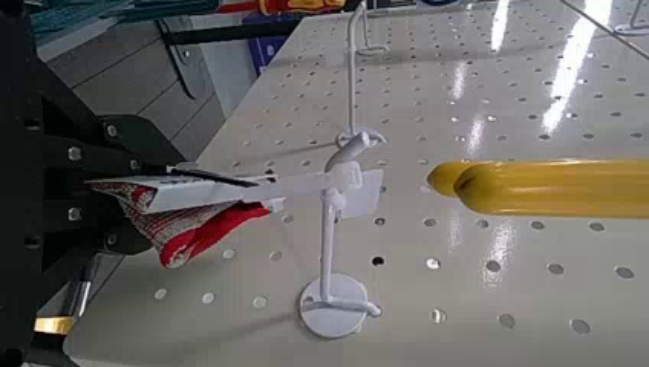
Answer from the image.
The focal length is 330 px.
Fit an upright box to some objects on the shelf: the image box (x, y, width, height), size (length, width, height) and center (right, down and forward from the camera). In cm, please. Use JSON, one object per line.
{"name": "white metal hook", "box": [300, 132, 83, 206], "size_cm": [3.2, 3.0, 9.8], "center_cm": [-0.1, 2.4, 12.9]}

